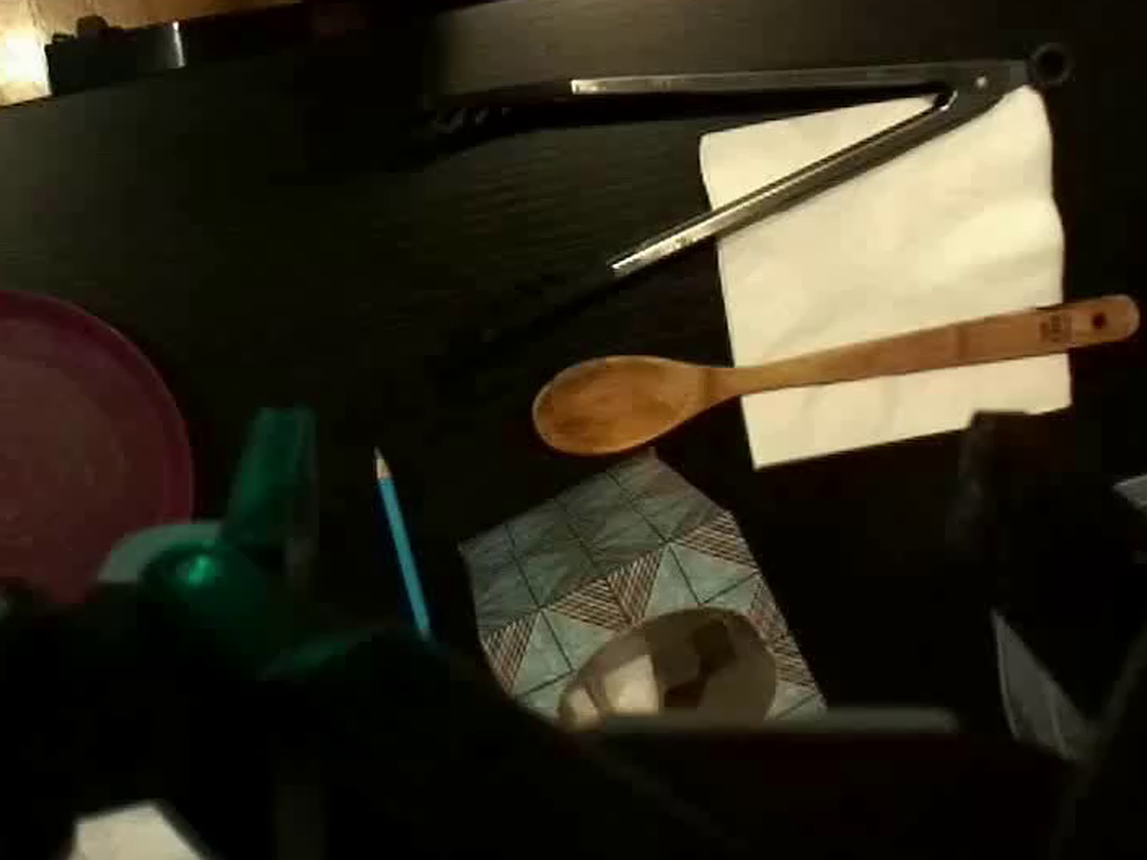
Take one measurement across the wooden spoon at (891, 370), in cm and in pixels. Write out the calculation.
Physical size: about 28.9 cm
Endpoints: (532, 415), (1113, 343)
Apparent size = sqrt((1113 - 532)^2 + (415 - 343)^2) = 585 px
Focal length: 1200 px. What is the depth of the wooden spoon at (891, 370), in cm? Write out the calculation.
Depth = focal length * physical size / apparent size = 1200 * 28.9 / 585 = 59.3 cm
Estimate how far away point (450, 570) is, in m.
0.595
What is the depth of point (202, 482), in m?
0.590
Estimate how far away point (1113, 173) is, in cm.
58.8
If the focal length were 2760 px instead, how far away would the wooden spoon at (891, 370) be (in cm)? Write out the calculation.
Depth = focal length * physical size / apparent size = 2760 * 28.9 / 585 = 136.3 cm
